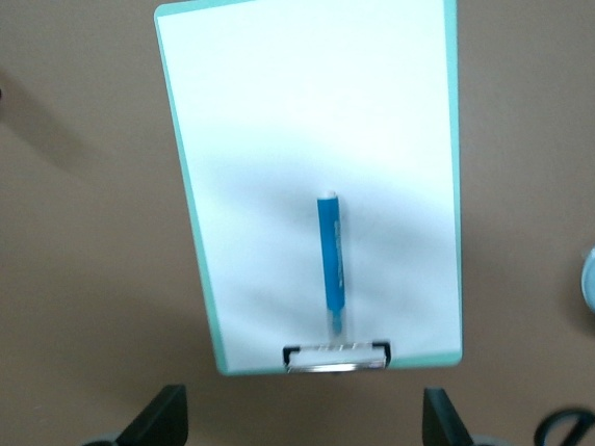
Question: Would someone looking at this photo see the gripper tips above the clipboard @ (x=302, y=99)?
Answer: no

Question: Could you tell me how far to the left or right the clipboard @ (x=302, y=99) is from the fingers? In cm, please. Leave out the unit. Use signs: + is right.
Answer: -1.3

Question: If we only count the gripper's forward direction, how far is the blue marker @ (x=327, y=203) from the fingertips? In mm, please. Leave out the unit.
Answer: 168

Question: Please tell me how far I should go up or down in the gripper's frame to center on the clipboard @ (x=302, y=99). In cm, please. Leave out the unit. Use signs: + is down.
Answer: -15.9

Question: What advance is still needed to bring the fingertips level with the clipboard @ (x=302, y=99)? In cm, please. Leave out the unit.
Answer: 16.5

